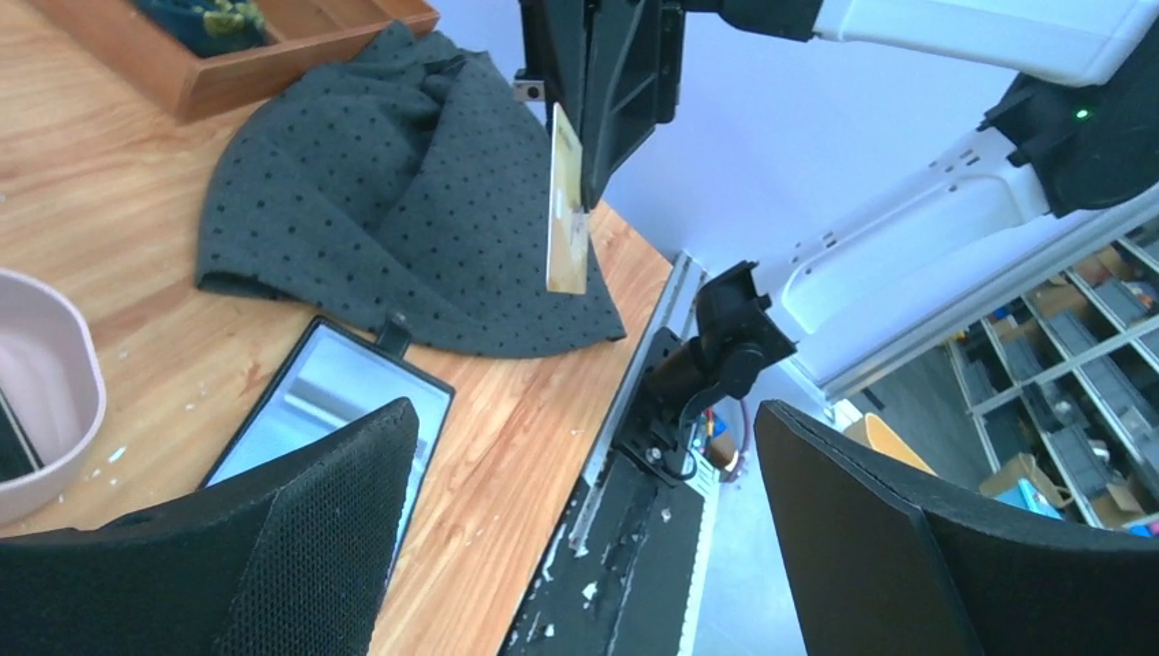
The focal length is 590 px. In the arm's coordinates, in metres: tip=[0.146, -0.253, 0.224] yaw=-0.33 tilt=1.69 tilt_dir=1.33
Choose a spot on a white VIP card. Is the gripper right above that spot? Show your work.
White VIP card: at (569, 233)
Going straight down, the gripper lands: below the image
Gap right in the image ≈ -0.005 m
Gap up in the image ≈ 0.084 m
Image right, in the arm's axes = (cos(yaw), sin(yaw)) = (cos(-0.33), sin(-0.33)) = (0.946, -0.324)
Image up, in the arm's axes = (-sin(yaw), cos(yaw)) = (0.324, 0.946)
Move = gap right × image right + gap up × image up = -0.005 × (0.946, -0.324) + 0.084 × (0.324, 0.946) = (0.022, 0.081) m
Target = tip + move = (0.146, -0.253) + (0.022, 0.081) = (0.168, -0.172) m
Length of the move = √(0.022² + 0.081²) = 0.084 m
Lined up (within 0.02 m)? 0.084 ≥ 0.02, so no
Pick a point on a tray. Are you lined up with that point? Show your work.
Tray: at (235, 85)
Going straight down, the gripper lands: below the image
Gap right in the image ≈ -0.188 m
Gap up in the image ≈ 0.324 m
Image right, in the arm's axes = (cos(yaw), sin(yaw)) = (cos(-0.33), sin(-0.33)) = (0.946, -0.324)
Image up, in the arm's axes = (-sin(yaw), cos(yaw)) = (0.324, 0.946)
Move = gap right × image right + gap up × image up = -0.188 × (0.946, -0.324) + 0.324 × (0.324, 0.946) = (-0.073, 0.367) m
Target = tip + move = (0.146, -0.253) + (-0.073, 0.367) = (0.073, 0.114) m
Length of the move = √((-0.073)² + 0.367²) = 0.374 m
Lined up (within 0.02 m)? 0.374 ≥ 0.02, so no
